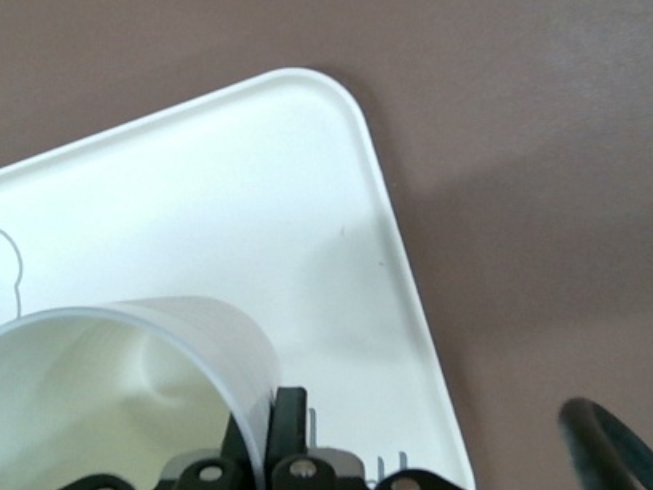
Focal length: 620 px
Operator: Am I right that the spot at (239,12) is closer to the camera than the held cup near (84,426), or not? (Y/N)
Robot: N
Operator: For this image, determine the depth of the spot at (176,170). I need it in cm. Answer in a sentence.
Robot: In this image, the depth of the spot at (176,170) is roughly 28.5 cm.
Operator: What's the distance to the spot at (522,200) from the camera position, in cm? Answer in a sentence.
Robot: The camera is separated from the spot at (522,200) by 26.5 cm.
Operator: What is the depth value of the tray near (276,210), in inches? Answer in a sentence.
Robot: In this image, the depth of the tray near (276,210) is roughly 11.0 in.
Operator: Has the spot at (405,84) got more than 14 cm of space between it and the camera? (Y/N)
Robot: Y
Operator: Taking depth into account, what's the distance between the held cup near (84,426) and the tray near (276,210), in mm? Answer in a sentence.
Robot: A string stretched from the held cup near (84,426) to the tray near (276,210) would measure 125 mm.
